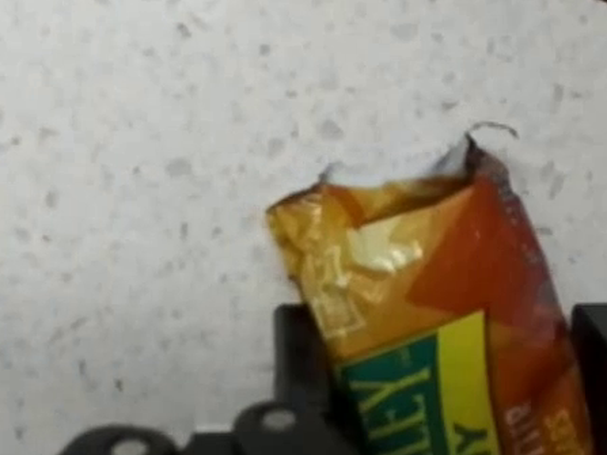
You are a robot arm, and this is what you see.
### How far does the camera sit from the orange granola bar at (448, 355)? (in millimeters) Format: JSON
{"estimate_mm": 153}

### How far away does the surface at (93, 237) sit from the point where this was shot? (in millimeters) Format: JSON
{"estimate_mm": 169}

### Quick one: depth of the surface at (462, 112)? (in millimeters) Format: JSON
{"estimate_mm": 176}

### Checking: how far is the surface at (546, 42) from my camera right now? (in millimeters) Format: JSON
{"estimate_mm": 177}

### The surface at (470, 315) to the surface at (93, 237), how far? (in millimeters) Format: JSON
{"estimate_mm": 65}

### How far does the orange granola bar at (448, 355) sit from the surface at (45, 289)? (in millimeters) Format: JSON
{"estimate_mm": 69}

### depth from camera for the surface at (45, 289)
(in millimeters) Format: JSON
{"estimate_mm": 169}

